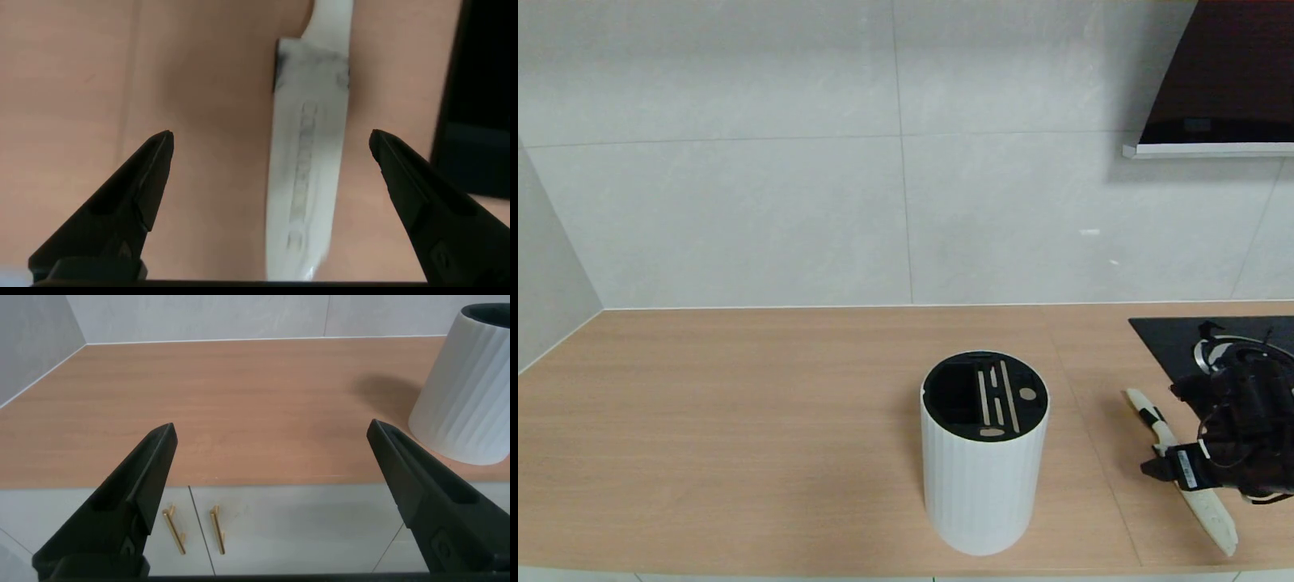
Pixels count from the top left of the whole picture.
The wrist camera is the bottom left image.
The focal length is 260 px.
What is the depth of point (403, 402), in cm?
53.4
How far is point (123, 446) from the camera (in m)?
0.45
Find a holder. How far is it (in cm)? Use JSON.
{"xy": [467, 389], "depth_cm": 34.4}
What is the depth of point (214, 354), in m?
0.74
